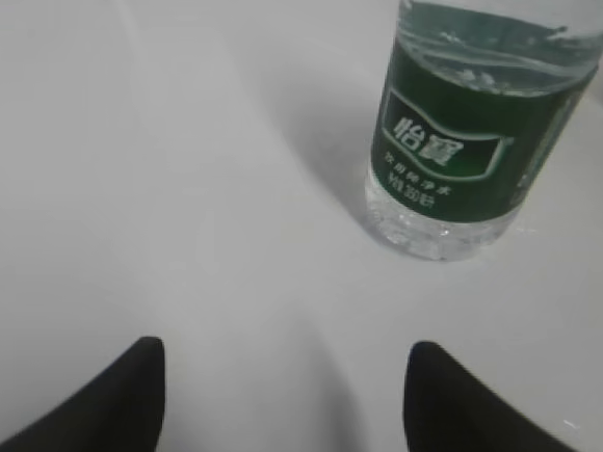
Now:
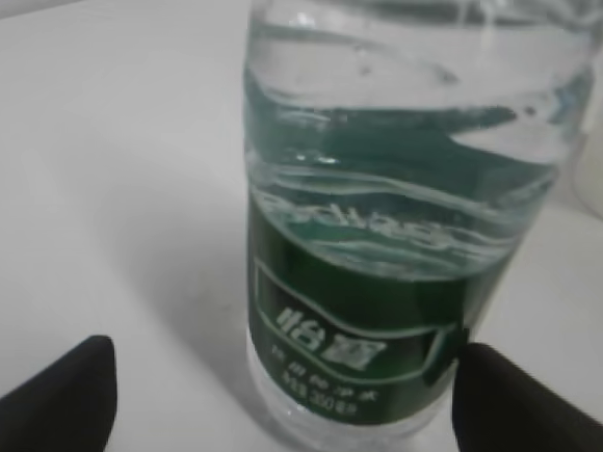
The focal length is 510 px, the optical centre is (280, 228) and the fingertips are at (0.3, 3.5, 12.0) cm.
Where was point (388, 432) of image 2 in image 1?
[457, 233]
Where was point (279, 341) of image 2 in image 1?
[392, 147]
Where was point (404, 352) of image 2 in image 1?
[475, 155]
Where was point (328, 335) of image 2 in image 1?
[426, 136]
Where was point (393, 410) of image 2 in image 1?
[460, 208]
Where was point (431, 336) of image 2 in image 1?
[495, 143]
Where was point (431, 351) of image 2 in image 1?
[493, 159]
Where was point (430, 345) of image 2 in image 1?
[493, 152]
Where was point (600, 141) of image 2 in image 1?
out of view
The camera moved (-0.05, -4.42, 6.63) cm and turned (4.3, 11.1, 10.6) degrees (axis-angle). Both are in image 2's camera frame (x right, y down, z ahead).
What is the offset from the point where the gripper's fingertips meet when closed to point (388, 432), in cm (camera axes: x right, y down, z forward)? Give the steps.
In image 1: (457, 233)
Lens distortion: small
Corrected for the turn = (457, 233) rotated by (-4.3, -11.1, -10.6) degrees = (354, 248)
Shift in y = 248 − 432 = -184 px
Pixels from centre = 248 − 228 = 20 px
Depth = (focal length × move down − pixels from centre × move ahead) / shift = (510 × (-4.42) − 20 × 6.63) / (-184) = (-2254.2 − 132.6) / (-184) = -2386.8 / (-184) = 13.0 cm
Right of the camera = (x − centre x) × depth / focal length = (388 − 280) × 13.0 / 510 = 2.8 cm
Down from the camera = (y − centre y) × depth / focal length = (432 − 228) × 13.0 / 510 = 5.2 cm
Offset = (right, down, depth) − fingertips = (2.8, 5.2, 13.0) − (0.3, 3.5, 12.0) = (2.5, 1.7, 1.0) cm
Between the fingers? maybe
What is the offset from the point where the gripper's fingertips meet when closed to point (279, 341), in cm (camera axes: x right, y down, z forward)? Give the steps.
In image 1: (392, 147)
Lens distortion: small
Corrected for the turn = (392, 147) rotated by (-4.3, -11.1, -10.6) degrees = (279, 177)
Shift in y = 177 − 341 = -164 px
Pixels from centre = 177 − 228 = -51 px
Depth = (focal length × move down − pixels from centre × move ahead) / shift = (510 × (-4.42) − (-51) × 6.63) / (-164) = (-2254.2 − (-338.13)) / (-164) = -1916.07 / (-164) = 11.7 cm
Right of the camera = (x − centre x) × depth / focal length = (279 − 280) × 11.7 / 510 = 0.0 cm
Down from the camera = (y − centre y) × depth / focal length = (341 − 228) × 11.7 / 510 = 2.6 cm
Offset = (right, down, depth) − fingertips = (0.0, 2.6, 11.7) − (0.3, 3.5, 12.0) = (-0.3, -0.9, -0.3) cm
Between the fingers? maybe
